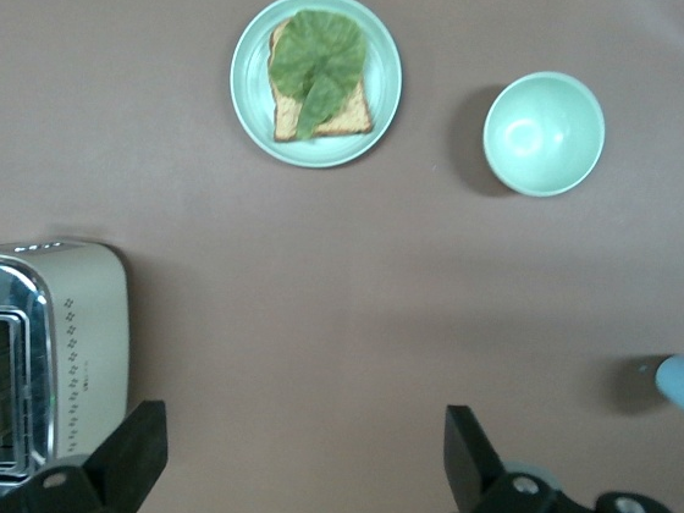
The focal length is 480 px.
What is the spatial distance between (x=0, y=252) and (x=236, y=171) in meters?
0.259

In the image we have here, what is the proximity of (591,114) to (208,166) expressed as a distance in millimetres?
452

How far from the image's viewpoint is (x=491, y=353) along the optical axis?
60.9 cm

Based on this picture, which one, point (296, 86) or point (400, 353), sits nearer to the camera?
point (296, 86)

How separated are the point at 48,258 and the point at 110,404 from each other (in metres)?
0.196

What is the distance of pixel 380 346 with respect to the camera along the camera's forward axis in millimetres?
606

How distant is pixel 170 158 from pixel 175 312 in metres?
0.192

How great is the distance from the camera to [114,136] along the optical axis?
0.572m

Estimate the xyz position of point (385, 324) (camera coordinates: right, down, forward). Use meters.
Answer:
(0.055, 0.086, 0.603)

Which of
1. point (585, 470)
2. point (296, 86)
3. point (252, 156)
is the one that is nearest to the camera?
point (296, 86)

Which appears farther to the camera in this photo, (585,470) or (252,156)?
(585,470)

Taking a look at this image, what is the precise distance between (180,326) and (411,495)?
37.5 centimetres

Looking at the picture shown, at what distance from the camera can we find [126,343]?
57.7 cm

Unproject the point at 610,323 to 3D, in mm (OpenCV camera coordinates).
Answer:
(344, 85, 608)

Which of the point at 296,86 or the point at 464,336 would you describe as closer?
the point at 296,86

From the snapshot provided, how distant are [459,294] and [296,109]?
0.303 meters

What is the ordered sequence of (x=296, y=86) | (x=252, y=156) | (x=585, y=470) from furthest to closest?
(x=585, y=470), (x=252, y=156), (x=296, y=86)

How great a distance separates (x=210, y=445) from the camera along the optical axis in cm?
61.6

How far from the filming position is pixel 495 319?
60.5 centimetres

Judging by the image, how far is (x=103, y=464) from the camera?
11.5 centimetres

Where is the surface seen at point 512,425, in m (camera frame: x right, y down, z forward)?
(0.222, 0.221, 0.620)

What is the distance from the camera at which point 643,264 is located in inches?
23.65

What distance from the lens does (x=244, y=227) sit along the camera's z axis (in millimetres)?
588
